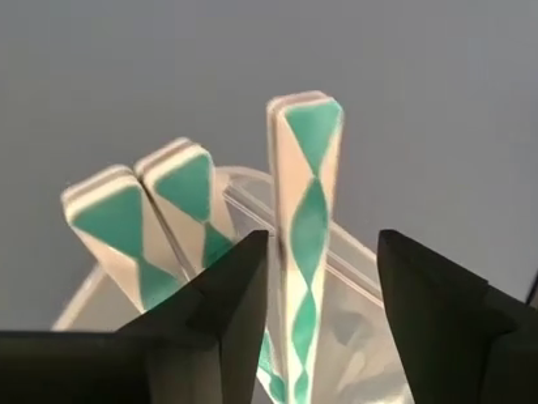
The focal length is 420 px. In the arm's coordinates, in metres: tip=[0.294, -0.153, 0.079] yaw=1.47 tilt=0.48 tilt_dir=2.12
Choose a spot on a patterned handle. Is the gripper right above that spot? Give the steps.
Patterned handle: pixel (299, 247)
Spot straight below the gripper: (237, 205)
Error right in the picture ≈ -0.011 m (measured in the arm's xy plane; from this camera angle, the point appears right of the landing spot)
Error up in the picture ≈ 0.004 m
Picture right, in the arm's axes = (cos(yaw), sin(yaw)) = (cos(1.47), sin(1.47)) = (0.101, 0.995)
Picture up, in the arm's axes = (-sin(yaw), cos(yaw)) = (-0.995, 0.101)
Move = error right × picture right + error up × picture up = -0.011 × (0.101, 0.995) + 0.004 × (-0.995, 0.101) = (-0.005, -0.011) m
Goal = tip + move = (0.294, -0.153) + (-0.005, -0.011) = (0.289, -0.164) m
Length of the move = √((-0.005)² + (-0.011)²) = 0.012 m
Lined up (within 0.02 m)? 0.012 < 0.02, so yes
